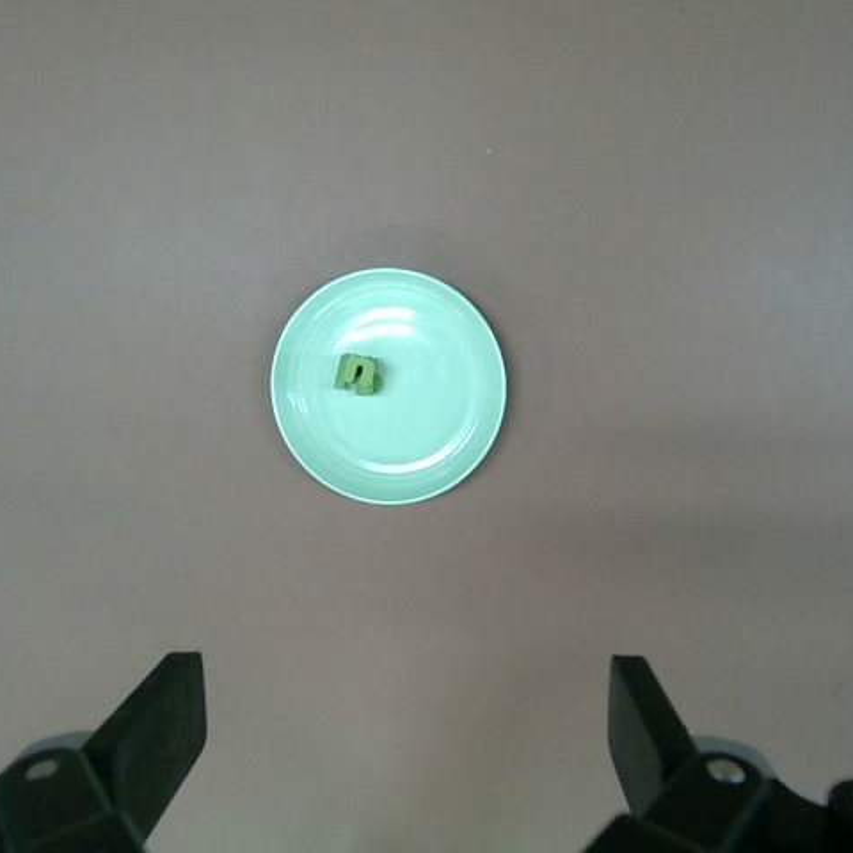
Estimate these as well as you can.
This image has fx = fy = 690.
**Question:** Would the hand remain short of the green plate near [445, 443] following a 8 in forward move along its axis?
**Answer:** Yes

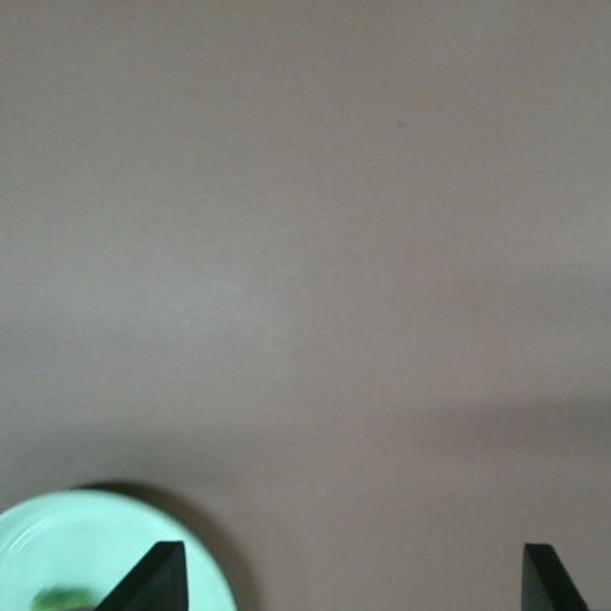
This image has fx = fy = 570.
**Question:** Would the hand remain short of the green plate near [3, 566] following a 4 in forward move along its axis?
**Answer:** Yes

